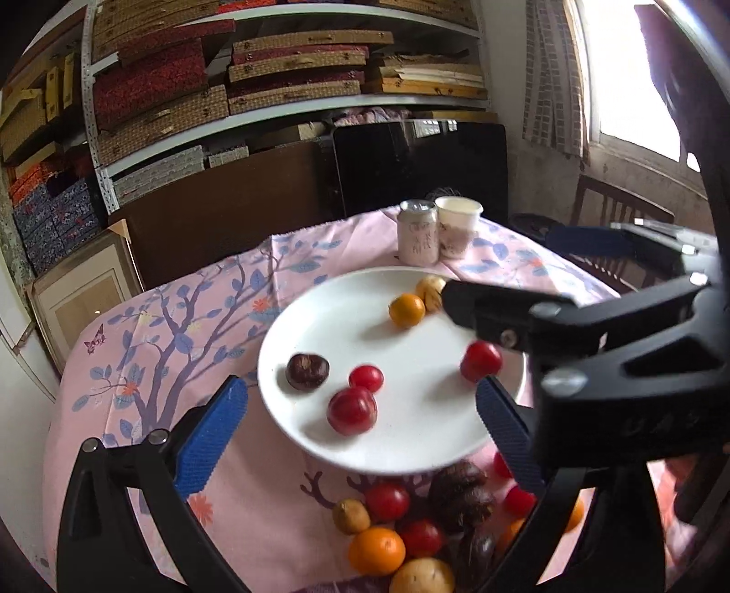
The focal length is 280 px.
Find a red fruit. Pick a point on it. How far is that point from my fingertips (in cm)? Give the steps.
Where the fingertips would meet: pixel (360, 373), depth: about 13.1 cm
Red fruit: pixel (351, 410), depth: about 19.8 cm
Forward = object depth - fingertip depth = 19.8 - 13.1 = 6.7 cm
Right of the fingertips: about -0.7 cm
Down from the fingertips: about 4.7 cm
Straight-line distance = sqrt(forward^2 + right^2 + down^2) = sqrt(6.7^2 + (-0.7)^2 + 4.7^2) = 8.2 cm
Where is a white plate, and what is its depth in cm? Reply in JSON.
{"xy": [429, 425], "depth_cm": 21.6}
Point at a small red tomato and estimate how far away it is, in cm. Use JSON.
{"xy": [386, 501], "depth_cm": 15.3}
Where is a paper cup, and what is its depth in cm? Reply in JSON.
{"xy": [457, 213], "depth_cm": 38.0}
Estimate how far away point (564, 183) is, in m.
1.081
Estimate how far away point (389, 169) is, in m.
1.057
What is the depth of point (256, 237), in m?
1.036
